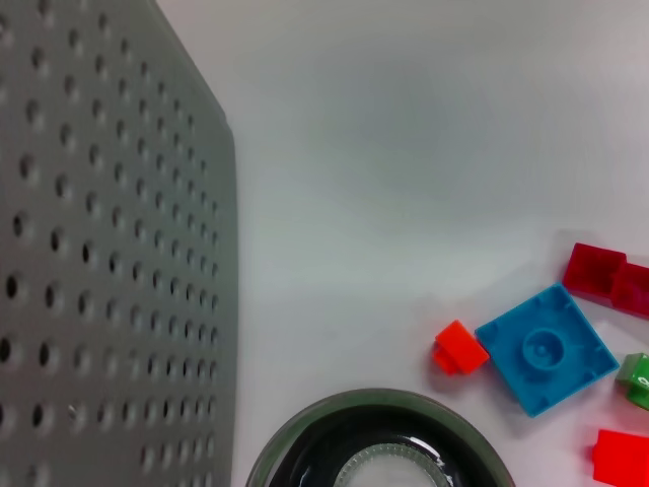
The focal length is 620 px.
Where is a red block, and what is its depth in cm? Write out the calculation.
Location: (458, 352)
Opposite edges: (440, 333), (472, 370)
Apparent span = sqrt((472 - 440)**2 + (370 - 333)**2) = 49 px
Actual span ~ 1.5 cm
Depth = focal length * actual span / apparent span = 620 * 1.5 / 49 = 19.0 cm
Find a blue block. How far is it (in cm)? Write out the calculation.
Location: (546, 350)
Opposite edges: (502, 376), (588, 323)
Apparent span = sqrt((588 - 502)**2 + (376 - 323)**2) = 101 px
Actual span ~ 3.1 cm
Depth = focal length * actual span / apparent span = 620 * 3.1 / 101 = 19.0 cm
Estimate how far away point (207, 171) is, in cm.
19.6
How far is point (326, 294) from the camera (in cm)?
22.6
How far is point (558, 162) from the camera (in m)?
0.221
